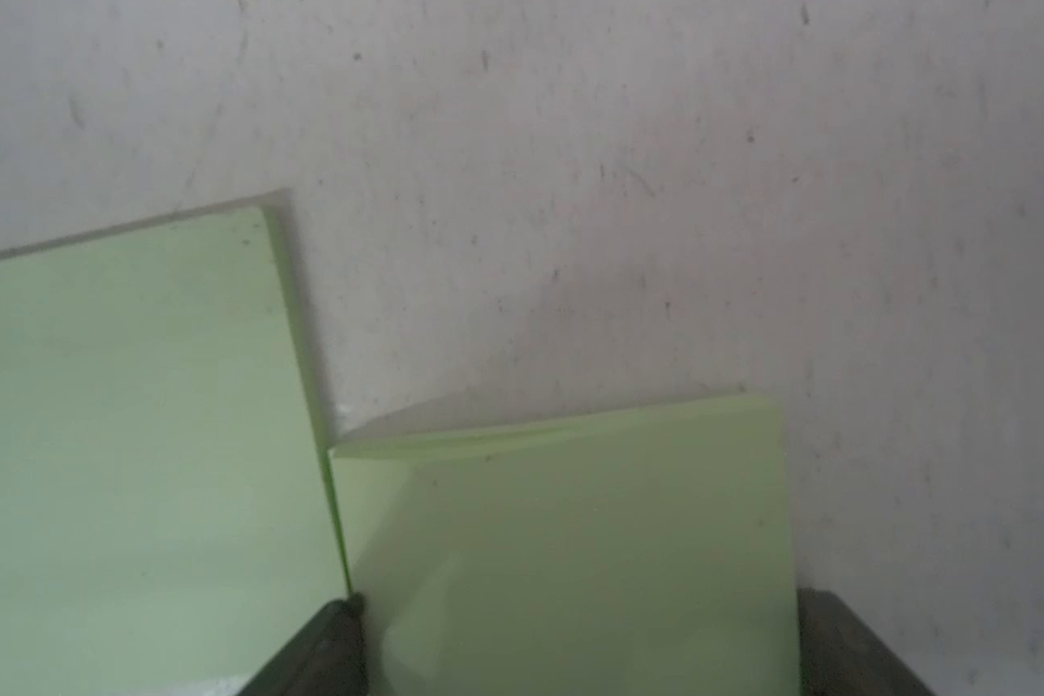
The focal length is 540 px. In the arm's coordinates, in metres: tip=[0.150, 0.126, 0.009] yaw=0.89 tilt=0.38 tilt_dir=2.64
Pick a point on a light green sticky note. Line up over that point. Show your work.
Light green sticky note: pixel (106, 403)
Going straight down, the gripper lands at: (556, 600)
Error right in the image ~ -0.080 m
Error up in the image ~ 0.033 m
Image right, in the arm's axes = (cos(yaw), sin(yaw)) = (cos(0.89), sin(0.89)) = (0.629, 0.777)
Image up, in the arm's axes = (-sin(yaw), cos(yaw)) = (-0.777, 0.629)
Move = error right * image right + error up * image up = -0.080 * (0.629, 0.777) + 0.033 * (-0.777, 0.629) = (-0.076, -0.041) m
Target = tip + move = (0.150, 0.126) + (-0.076, -0.041) = (0.074, 0.085) m
Length of the move = sqrt((-0.076)**2 + (-0.041)**2) = 0.086 m
Lined up before the move (within 0.02 m)? 0.086 >= 0.02, so no
